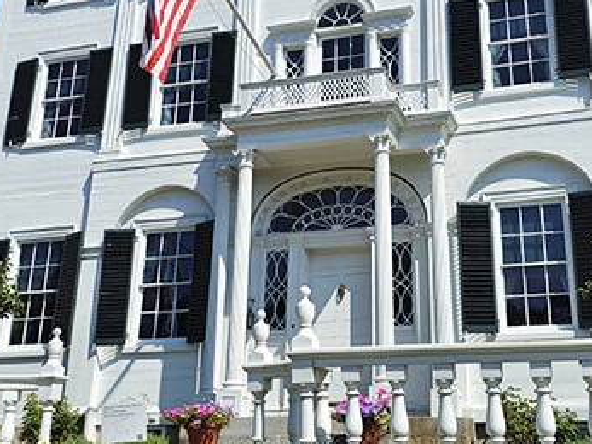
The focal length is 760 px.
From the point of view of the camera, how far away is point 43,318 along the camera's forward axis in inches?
590

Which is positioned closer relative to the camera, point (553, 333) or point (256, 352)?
point (256, 352)

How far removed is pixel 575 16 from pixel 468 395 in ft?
22.5

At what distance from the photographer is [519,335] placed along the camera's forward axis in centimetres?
1182

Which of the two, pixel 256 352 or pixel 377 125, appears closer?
pixel 256 352

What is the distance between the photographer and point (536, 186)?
40.7ft

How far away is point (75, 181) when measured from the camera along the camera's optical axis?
51.4ft

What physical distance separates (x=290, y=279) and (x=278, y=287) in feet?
1.03

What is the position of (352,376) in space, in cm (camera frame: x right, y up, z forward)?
(91, -244, 1214)

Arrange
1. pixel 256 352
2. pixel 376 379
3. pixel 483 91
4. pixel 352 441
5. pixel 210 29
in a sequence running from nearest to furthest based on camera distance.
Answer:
pixel 352 441, pixel 256 352, pixel 376 379, pixel 483 91, pixel 210 29

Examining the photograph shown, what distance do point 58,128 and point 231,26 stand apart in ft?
14.2

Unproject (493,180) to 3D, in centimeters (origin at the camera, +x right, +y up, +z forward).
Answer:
(339, 72, 1273)

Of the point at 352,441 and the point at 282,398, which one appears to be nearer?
the point at 352,441

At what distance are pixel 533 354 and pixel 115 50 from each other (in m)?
13.3

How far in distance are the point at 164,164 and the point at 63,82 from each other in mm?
3700

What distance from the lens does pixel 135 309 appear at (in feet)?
47.1

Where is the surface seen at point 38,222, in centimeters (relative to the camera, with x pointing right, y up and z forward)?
(-517, 0, 1561)

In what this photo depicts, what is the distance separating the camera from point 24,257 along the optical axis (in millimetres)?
15585

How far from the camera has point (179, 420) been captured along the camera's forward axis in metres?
10.5

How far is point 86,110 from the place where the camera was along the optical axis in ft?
52.4

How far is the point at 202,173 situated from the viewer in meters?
14.5

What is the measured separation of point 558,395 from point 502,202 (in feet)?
10.5

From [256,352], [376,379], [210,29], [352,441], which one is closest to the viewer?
[352,441]
